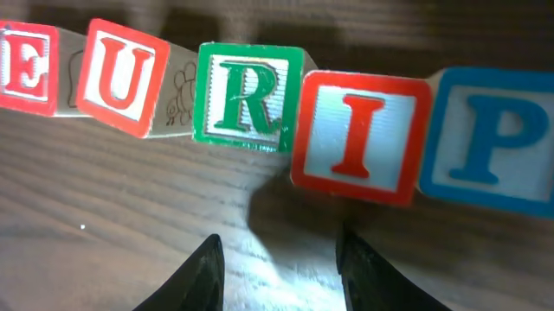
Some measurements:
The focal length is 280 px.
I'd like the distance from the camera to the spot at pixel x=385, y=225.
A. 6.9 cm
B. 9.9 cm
B. 9.9 cm
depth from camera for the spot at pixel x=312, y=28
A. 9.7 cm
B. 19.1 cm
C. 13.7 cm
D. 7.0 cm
A. 9.7 cm
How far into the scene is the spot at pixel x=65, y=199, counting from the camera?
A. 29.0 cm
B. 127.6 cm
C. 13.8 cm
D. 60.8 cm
C. 13.8 cm
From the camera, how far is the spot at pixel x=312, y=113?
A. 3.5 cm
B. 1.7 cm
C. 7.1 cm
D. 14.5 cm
C. 7.1 cm
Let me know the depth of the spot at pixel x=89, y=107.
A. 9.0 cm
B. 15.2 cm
A. 9.0 cm
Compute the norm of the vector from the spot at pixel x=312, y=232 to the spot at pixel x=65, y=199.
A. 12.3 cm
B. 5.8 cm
A. 12.3 cm
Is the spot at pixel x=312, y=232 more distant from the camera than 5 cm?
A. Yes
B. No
A. Yes
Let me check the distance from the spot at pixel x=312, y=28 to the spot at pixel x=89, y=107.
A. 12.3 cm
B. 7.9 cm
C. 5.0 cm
B. 7.9 cm
